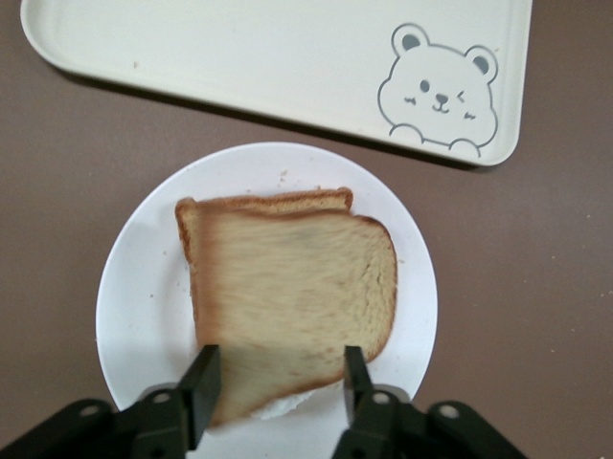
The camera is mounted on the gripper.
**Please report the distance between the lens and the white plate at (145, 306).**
The camera is 236mm from the white plate at (145, 306).

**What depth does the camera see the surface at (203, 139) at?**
The camera is 271mm from the surface at (203, 139).

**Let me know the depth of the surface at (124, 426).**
Depth: 107mm.

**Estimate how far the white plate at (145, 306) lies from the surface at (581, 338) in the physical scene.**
I get 377mm.

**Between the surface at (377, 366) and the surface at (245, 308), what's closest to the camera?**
The surface at (245, 308).

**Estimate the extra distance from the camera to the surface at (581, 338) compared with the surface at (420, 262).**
69mm.

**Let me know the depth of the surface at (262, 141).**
Roughly 282mm from the viewpoint.

